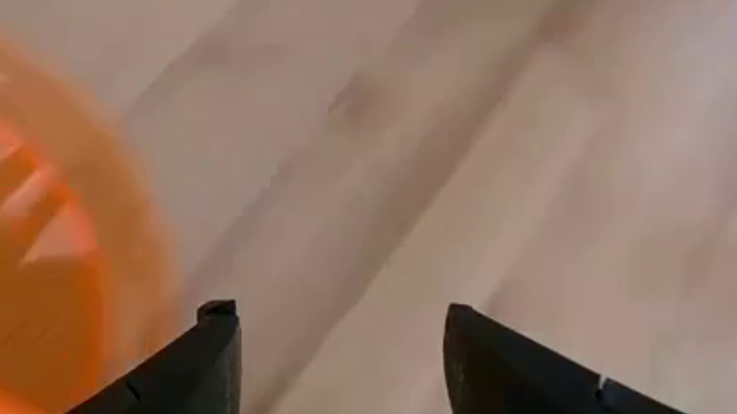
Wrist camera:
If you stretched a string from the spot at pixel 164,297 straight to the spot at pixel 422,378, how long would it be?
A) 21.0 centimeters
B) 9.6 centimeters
B

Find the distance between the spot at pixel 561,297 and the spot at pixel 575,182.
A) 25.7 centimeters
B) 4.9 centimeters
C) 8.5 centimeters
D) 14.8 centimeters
B

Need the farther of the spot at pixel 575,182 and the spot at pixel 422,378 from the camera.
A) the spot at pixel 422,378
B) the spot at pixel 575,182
B

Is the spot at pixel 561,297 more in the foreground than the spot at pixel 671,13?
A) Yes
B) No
A

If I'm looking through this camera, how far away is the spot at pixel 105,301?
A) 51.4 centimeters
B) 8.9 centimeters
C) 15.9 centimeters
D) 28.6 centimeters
C

